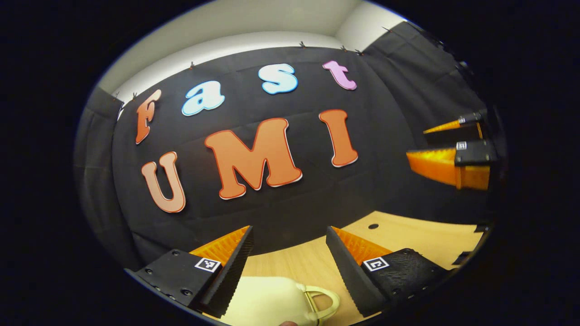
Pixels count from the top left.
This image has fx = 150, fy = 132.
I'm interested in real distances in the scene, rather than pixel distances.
Measured point to point, pixel 334,97 and pixel 246,270 are 111.0 centimeters apart.
Pixel 222,251 sits 8.1 centimeters from the camera.
The segment joining pixel 222,251 and pixel 266,267 has a length of 63.2 centimeters.
The straight-line distance between pixel 259,164 and pixel 268,110 is 29.0 centimeters.
Pixel 246,270 sits 49.1 centimeters from the camera.
Pixel 268,110 is at a depth of 63.0 centimeters.
